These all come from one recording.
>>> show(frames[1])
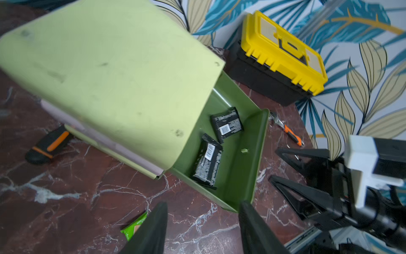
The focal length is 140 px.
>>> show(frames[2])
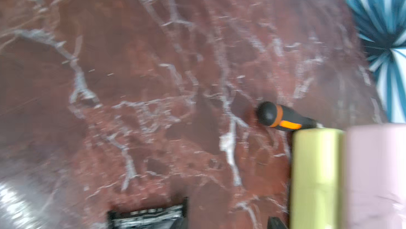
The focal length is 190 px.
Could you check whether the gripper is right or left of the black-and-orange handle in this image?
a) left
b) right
a) left
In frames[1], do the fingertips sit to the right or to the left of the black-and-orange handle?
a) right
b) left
a) right
